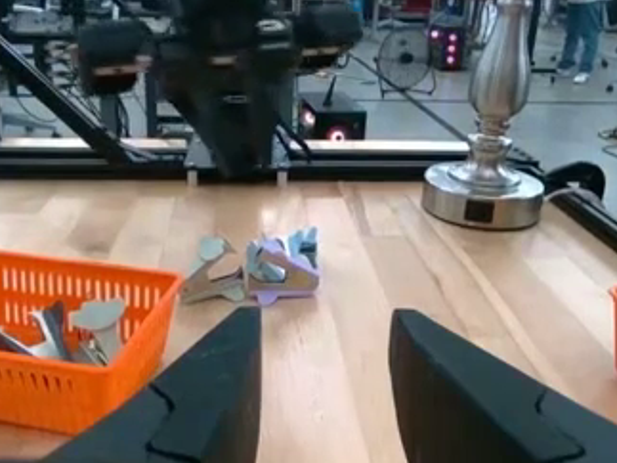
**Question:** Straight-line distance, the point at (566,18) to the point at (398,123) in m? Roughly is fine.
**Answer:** 1.55 metres

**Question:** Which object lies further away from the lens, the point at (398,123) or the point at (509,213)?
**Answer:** The point at (398,123)

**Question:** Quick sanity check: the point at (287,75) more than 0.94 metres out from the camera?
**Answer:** Nope

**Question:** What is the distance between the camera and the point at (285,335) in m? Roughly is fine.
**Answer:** 0.45 metres

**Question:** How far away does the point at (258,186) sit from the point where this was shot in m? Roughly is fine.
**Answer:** 0.74 metres

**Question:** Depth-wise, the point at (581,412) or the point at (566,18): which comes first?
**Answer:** The point at (581,412)

